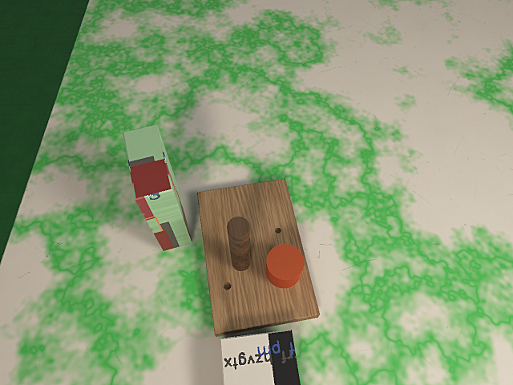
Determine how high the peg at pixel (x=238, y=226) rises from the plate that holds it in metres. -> 0.06 m
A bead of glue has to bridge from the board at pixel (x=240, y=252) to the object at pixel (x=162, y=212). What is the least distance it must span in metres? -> 0.01 m
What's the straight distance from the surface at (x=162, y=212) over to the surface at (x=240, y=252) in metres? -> 0.06 m
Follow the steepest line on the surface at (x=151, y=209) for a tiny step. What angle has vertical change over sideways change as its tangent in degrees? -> 90 degrees
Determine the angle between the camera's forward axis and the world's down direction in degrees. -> 29 degrees
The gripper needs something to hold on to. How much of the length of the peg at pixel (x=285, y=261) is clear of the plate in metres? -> 0.02 m
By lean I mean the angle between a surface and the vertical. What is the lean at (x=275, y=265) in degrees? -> 90 degrees
